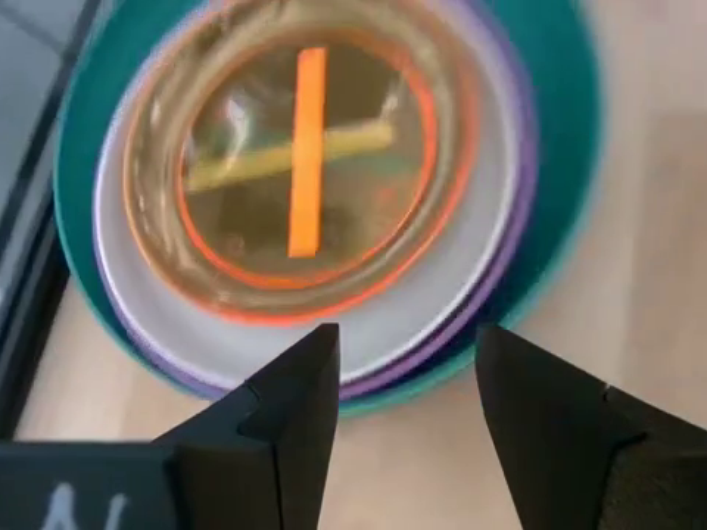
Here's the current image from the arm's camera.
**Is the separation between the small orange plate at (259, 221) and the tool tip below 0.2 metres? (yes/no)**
yes

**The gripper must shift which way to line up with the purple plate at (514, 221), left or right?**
right

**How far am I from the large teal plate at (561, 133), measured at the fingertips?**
roughly 0.128 metres

